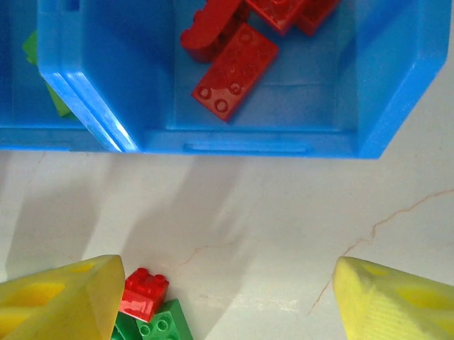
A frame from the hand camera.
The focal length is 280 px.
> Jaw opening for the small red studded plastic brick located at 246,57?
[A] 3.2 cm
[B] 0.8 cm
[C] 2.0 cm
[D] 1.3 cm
[A] 3.2 cm
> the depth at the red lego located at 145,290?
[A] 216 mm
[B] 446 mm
[A] 216 mm
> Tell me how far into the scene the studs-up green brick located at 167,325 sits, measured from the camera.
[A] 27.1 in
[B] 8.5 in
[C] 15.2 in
[B] 8.5 in
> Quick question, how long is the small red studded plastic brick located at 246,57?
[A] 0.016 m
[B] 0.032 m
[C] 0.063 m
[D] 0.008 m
[C] 0.063 m
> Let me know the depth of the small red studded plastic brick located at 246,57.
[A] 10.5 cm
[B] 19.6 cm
[B] 19.6 cm
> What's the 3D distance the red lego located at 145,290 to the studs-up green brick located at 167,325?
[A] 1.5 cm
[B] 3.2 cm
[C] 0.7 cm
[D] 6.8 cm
[B] 3.2 cm
